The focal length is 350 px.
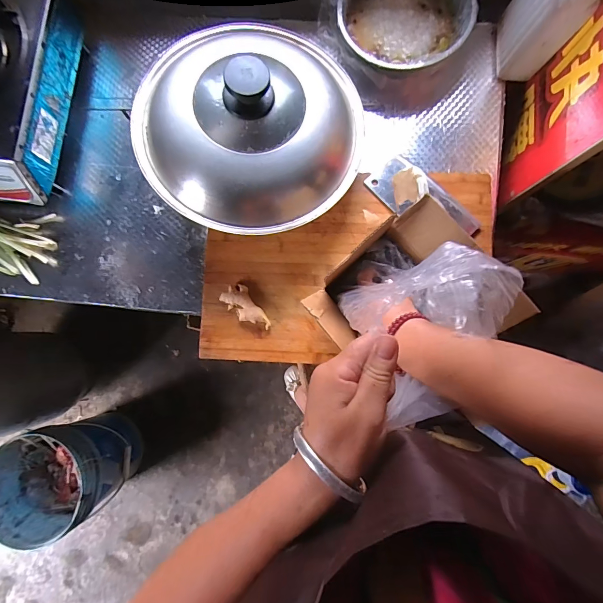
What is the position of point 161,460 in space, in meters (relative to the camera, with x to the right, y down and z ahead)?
(-0.512, 0.583, 1.267)

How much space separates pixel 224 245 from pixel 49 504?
1028 millimetres

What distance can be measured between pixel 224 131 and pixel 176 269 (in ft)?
0.829

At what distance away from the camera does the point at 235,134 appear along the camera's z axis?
1.537 feet

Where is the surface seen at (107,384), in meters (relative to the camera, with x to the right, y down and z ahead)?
(-0.728, 0.310, 1.299)

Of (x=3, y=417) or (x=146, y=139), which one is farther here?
(x=3, y=417)

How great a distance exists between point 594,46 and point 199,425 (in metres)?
1.380

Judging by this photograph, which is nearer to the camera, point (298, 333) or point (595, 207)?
point (298, 333)

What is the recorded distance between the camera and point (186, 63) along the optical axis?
19.57 inches

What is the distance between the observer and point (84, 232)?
629 millimetres

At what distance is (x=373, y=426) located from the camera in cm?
22.9

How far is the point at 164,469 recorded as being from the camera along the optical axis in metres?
1.256

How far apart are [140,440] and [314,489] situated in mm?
1265

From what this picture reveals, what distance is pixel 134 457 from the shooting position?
125.1 cm

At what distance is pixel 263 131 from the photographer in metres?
0.472

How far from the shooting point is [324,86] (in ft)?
1.661

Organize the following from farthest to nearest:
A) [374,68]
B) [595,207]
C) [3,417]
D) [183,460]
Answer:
[183,460], [3,417], [595,207], [374,68]

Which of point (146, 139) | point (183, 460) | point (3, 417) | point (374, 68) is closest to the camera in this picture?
point (146, 139)

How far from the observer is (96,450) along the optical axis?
0.980m

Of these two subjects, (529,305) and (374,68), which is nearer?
(529,305)

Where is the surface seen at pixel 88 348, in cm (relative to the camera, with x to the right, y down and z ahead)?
(-76.2, 16.9, 123.8)

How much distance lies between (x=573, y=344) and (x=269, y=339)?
1.064 m

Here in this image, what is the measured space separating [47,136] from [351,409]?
689 mm
